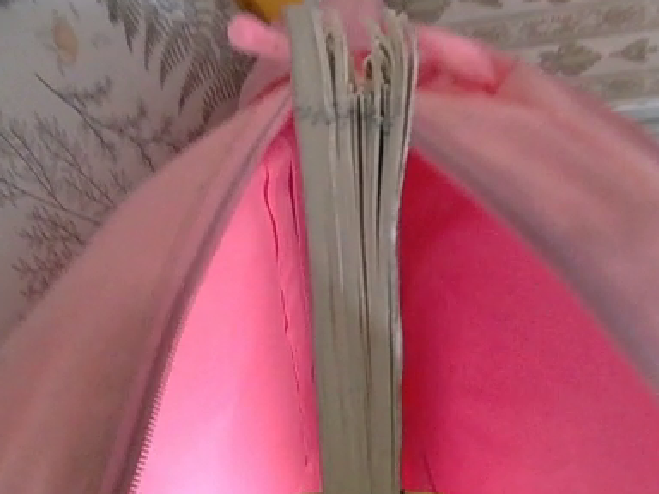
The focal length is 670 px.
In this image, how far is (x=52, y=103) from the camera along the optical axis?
280 millimetres

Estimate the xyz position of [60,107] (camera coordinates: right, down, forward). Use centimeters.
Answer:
(-11.1, -5.8, 28.4)

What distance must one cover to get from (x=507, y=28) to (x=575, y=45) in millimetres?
83

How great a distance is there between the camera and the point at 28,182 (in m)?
0.267

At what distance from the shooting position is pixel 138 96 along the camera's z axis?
328 mm

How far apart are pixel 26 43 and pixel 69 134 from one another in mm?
38

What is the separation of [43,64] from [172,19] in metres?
0.097

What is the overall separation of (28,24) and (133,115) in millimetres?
64

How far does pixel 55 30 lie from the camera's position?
283mm

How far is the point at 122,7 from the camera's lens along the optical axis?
1.054 ft

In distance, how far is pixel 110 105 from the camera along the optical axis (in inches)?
12.22

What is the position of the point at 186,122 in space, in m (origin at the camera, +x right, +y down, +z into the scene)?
(-0.076, -0.066, 0.362)

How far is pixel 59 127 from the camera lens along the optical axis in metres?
0.282

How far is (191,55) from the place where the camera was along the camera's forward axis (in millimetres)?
370

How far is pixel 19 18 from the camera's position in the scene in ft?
0.877

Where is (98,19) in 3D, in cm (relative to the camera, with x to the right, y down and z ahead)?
(-10.3, -10.1, 30.7)
